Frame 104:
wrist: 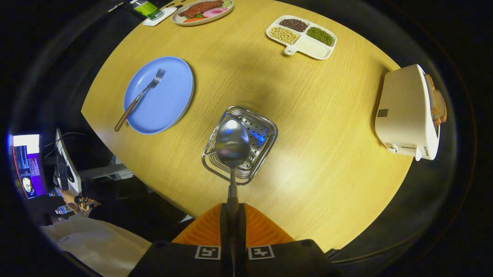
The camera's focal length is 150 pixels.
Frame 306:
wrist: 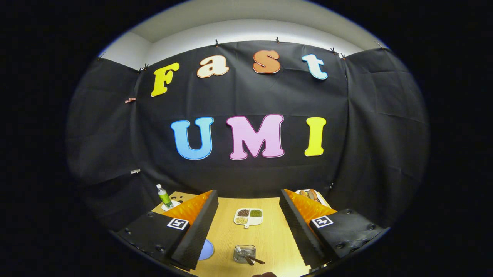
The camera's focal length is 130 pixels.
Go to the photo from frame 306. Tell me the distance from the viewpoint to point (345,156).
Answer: 29.3 inches
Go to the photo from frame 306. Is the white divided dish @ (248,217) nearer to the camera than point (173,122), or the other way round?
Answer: the white divided dish @ (248,217)
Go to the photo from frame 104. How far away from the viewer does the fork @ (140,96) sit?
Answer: 11.3 inches
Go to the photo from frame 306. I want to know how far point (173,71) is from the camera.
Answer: 26.2 inches
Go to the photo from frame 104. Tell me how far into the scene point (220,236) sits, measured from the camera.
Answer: 3.1 inches
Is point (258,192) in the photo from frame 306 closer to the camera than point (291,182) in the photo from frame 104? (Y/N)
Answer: N
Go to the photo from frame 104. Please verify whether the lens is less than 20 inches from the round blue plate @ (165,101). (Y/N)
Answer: Y
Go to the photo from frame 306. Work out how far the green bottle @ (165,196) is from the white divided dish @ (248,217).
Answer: 20.5 inches
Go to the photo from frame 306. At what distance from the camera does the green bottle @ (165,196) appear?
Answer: 22.9 inches
